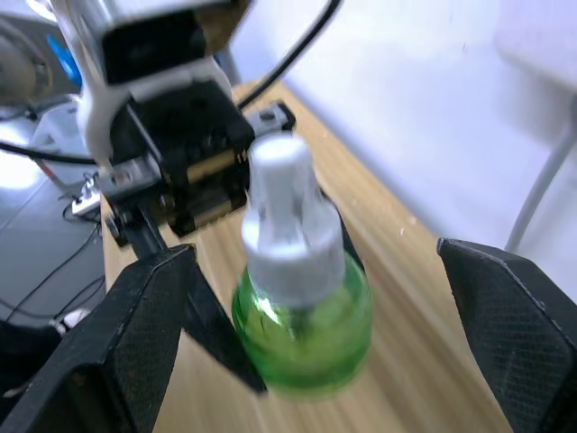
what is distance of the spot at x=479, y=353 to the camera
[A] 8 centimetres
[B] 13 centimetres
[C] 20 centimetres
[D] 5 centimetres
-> A
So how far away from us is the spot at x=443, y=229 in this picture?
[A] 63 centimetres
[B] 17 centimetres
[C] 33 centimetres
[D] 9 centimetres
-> C
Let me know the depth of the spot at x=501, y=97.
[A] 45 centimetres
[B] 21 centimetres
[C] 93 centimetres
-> B
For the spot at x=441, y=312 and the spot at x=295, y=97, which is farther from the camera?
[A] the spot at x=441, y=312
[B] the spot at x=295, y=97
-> B
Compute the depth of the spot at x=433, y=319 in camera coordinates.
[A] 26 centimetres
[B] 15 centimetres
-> A
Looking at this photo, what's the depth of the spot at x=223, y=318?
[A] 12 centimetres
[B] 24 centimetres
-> A
